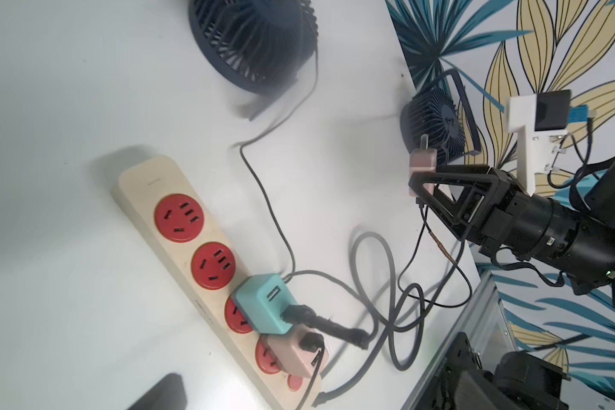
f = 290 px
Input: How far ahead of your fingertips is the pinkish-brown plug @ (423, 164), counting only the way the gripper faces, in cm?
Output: 24
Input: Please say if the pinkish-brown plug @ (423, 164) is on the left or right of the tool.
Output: right
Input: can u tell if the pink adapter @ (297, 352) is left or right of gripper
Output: left
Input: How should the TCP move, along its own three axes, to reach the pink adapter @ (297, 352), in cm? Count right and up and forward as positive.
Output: (-2, -10, 9)
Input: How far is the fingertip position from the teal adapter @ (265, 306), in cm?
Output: 12
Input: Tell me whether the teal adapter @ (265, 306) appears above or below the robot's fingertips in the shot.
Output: above
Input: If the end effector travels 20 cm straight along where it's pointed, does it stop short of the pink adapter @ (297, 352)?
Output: no
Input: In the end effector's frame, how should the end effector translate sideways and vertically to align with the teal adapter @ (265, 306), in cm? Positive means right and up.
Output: (-4, -6)
